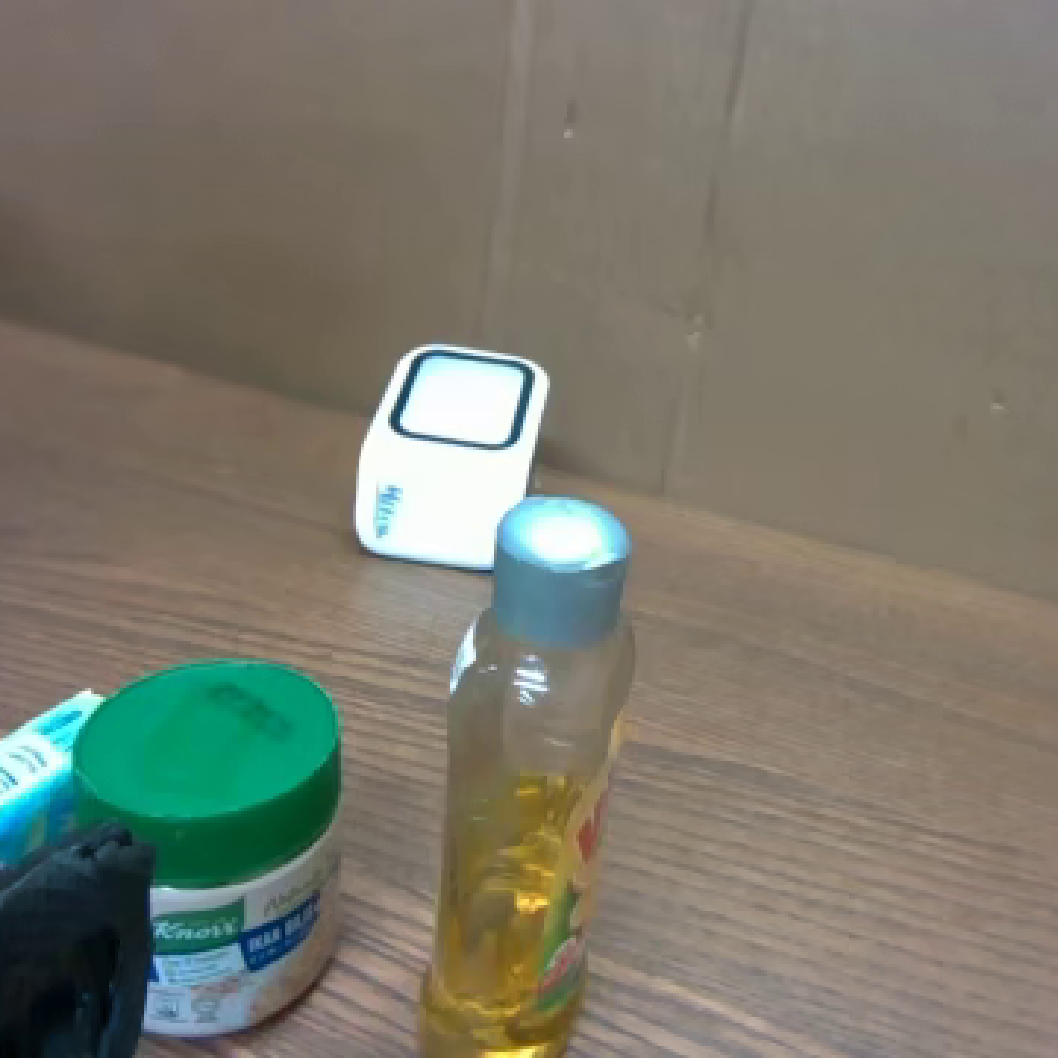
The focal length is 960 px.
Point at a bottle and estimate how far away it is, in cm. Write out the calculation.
Position in the image: (548, 656)
Endpoints: (450, 771), (607, 793)
Span in the image = sqrt((607 - 450)^2 + (793 - 771)^2) = 159 px
Actual span ≈ 3.9 cm
Depth = focal length * actual span / span in the image = 960 * 3.9 / 159 = 23.5 cm
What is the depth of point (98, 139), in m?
0.708
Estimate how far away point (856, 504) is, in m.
0.625
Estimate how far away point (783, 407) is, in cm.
61.6
